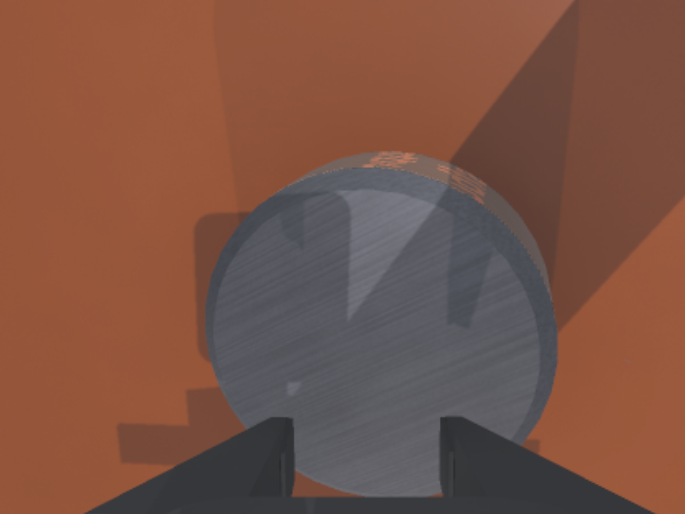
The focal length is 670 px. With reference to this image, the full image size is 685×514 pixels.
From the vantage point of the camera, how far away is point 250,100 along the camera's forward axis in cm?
18.2

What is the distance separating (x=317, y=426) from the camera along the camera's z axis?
0.540ft

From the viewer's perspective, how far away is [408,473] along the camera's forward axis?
0.163 meters

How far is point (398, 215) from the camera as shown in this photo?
14.5 cm

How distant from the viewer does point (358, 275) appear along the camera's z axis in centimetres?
15.1

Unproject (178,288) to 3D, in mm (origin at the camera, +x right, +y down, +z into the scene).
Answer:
(-50, 10, 203)

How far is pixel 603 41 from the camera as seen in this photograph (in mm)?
158

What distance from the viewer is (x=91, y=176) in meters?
0.199

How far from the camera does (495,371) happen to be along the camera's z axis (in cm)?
15.0

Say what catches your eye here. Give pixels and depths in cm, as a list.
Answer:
- can (383, 319): 15.3 cm

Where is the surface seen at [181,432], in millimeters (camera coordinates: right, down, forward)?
(-53, 57, 218)

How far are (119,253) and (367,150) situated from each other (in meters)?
0.083
